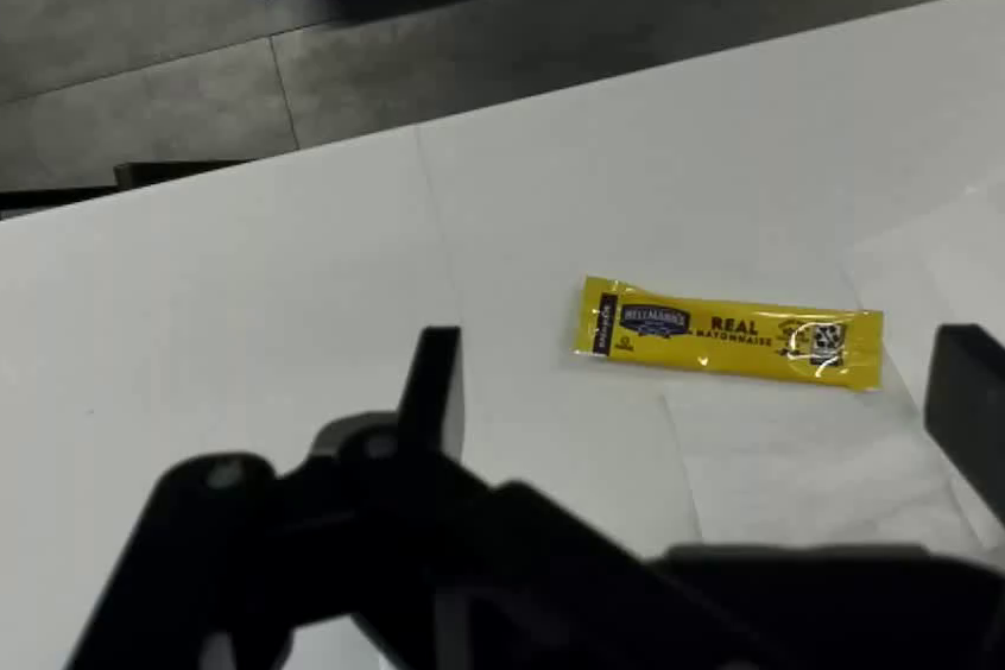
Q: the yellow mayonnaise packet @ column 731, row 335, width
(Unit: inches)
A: 1.1 inches
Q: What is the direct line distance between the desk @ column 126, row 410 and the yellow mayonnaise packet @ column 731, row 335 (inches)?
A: 9.4 inches
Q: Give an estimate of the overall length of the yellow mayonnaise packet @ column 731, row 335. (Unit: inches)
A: 4.3 inches
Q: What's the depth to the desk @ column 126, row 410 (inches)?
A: 13.7 inches
